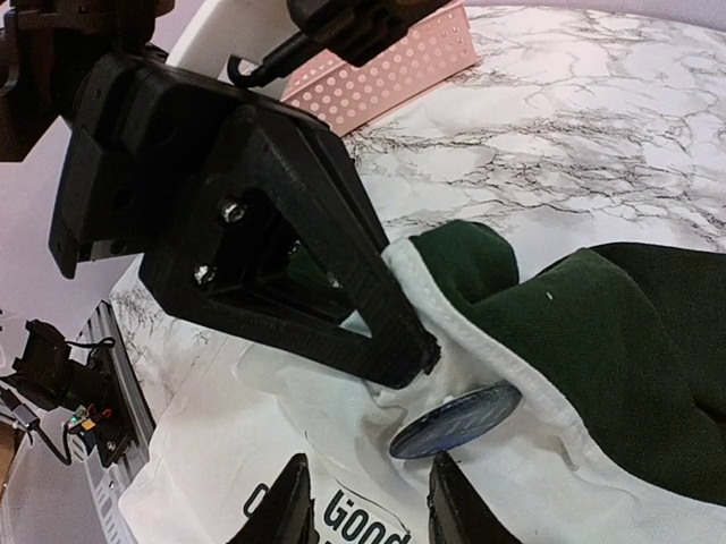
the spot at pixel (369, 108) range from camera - 40.7 cm
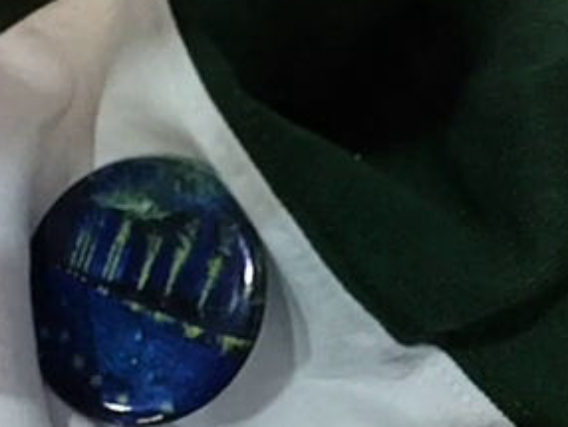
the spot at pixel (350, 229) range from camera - 10.6 cm
